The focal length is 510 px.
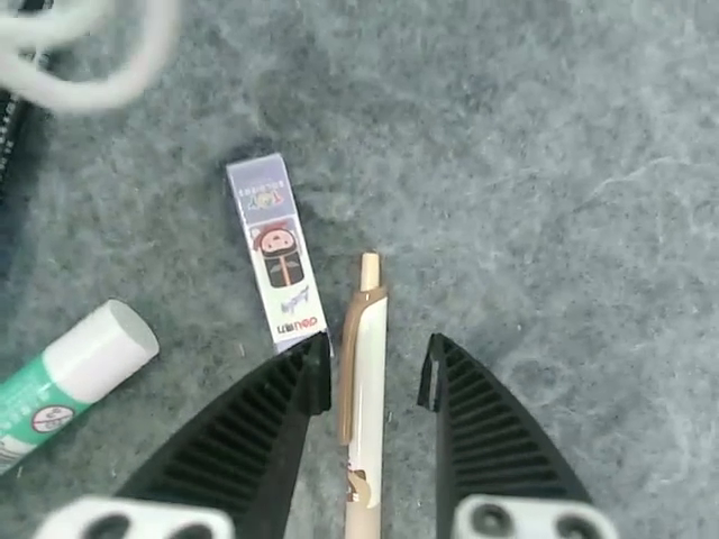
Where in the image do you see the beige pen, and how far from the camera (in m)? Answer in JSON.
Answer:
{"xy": [365, 325], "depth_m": 0.153}

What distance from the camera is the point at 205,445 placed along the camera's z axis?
91mm

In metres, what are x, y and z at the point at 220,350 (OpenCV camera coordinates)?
(-0.046, 0.025, 0.155)

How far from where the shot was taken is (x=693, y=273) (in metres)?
0.178

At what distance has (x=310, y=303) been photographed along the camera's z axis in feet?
0.473

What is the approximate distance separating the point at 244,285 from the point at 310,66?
70mm

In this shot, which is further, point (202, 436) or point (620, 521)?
point (620, 521)

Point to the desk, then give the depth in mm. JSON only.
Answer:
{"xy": [561, 168], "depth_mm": 168}

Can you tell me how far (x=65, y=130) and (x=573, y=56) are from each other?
0.520 ft

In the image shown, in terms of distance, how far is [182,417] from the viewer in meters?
0.155

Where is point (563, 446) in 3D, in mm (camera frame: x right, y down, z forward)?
(66, 60, 174)

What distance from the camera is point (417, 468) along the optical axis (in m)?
0.167

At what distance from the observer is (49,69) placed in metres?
0.144

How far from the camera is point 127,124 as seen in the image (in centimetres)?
14.8

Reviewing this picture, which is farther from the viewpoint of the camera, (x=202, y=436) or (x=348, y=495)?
(x=348, y=495)

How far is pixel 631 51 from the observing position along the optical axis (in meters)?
0.170

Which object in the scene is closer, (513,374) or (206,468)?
(206,468)

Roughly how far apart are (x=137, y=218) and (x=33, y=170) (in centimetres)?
3.1
